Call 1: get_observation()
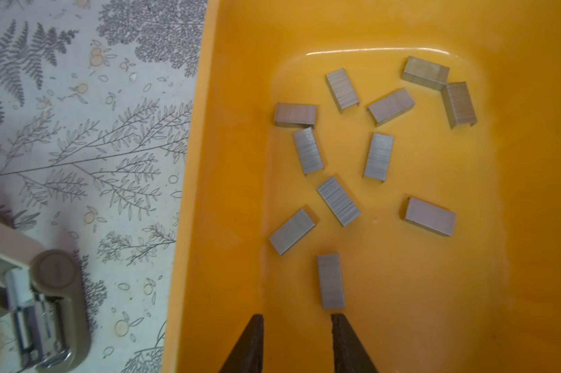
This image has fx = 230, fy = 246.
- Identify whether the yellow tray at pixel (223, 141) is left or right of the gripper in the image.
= left
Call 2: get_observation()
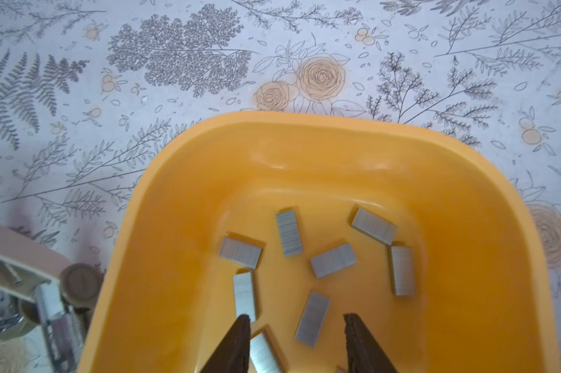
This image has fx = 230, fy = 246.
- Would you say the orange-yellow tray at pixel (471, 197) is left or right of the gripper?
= right
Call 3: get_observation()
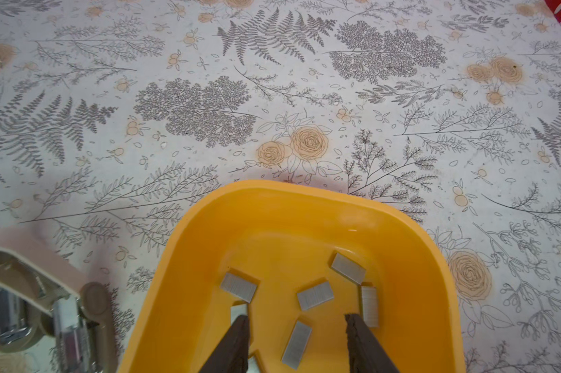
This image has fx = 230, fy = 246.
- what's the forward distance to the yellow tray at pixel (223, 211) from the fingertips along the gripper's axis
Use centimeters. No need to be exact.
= 7
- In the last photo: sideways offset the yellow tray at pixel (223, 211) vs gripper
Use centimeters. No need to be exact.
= left: 5
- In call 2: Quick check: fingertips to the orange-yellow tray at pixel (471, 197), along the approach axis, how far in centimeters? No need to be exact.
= 3
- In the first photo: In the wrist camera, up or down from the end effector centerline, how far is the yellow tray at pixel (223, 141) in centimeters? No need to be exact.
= up: 6
